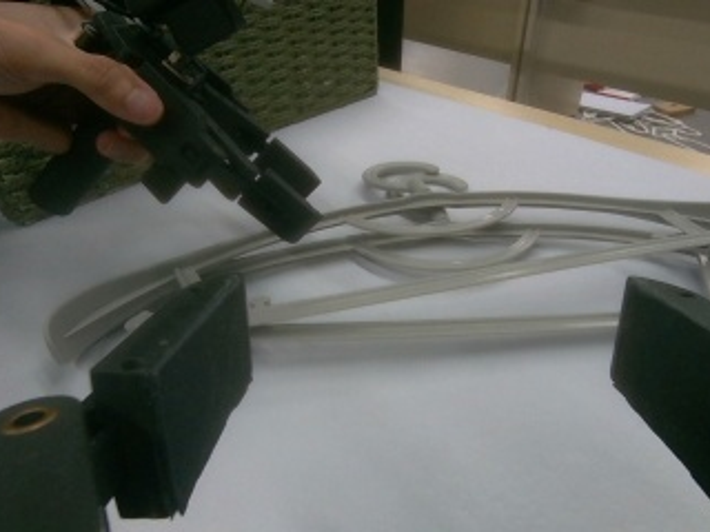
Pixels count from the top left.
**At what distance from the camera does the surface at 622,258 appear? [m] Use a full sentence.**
The distance from the camera to the surface at 622,258 is 0.283 meters.

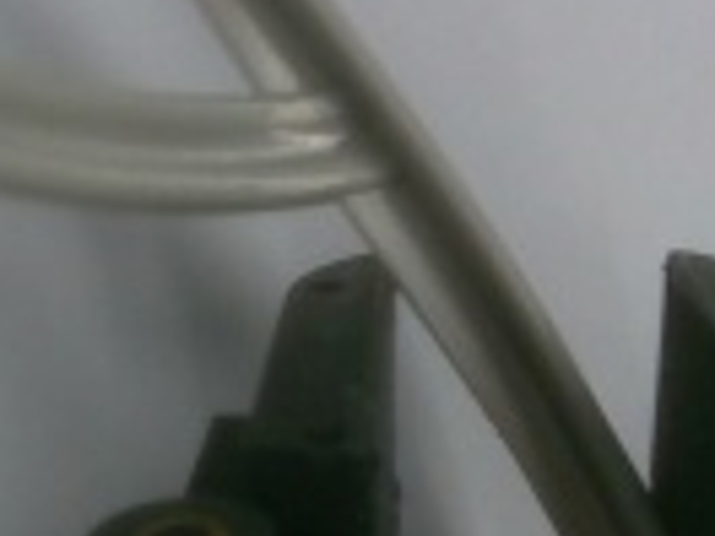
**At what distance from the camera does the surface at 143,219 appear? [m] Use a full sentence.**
The distance from the camera to the surface at 143,219 is 0.096 meters.

